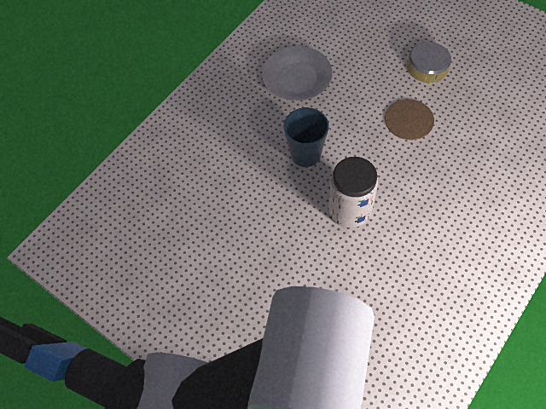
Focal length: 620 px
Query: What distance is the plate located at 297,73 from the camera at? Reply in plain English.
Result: Measured from the camera, the plate located at 297,73 is 4.2 feet away.
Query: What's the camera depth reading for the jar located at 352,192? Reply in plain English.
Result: The scene depth at the jar located at 352,192 is 3.3 feet.
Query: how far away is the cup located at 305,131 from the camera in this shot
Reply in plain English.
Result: The camera sees the cup located at 305,131 at a depth of 3.8 feet.
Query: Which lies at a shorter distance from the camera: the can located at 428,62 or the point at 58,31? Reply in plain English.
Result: Between the can located at 428,62 and the point at 58,31, the one more in the foreground is the can located at 428,62.
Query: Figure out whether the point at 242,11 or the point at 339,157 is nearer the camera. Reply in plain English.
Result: Between the point at 242,11 and the point at 339,157, the nearer to the camera turns out to be the point at 339,157.
